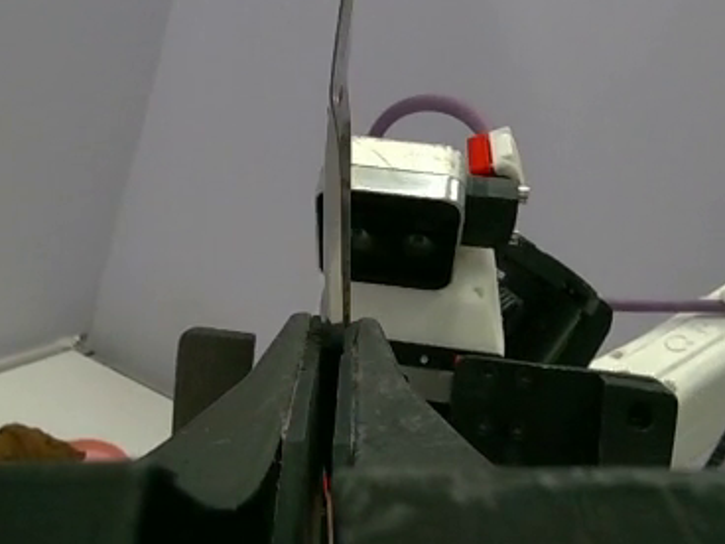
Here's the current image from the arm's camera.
Tell me how far into the scene pixel (129, 188) sits, measured from the camera. Use cm. Spell it out.
one hundred centimetres
How far does pixel (414, 286) sit from pixel (129, 188), in cm? Spell it out.
eighty-three centimetres
How far apart, point to point, are pixel (182, 255) and pixel (65, 101), in cm? Spell it out.
twenty-four centimetres
How far does the camera sit from pixel (458, 158), in cm? Spell it out.
twenty-three centimetres
What's the depth of pixel (255, 326) in this frame, in cm? Spell it out.
ninety-six centimetres
If I drew a straight line from pixel (255, 326) to pixel (456, 140), how long would it be, in cm? Spell it out.
thirty-four centimetres
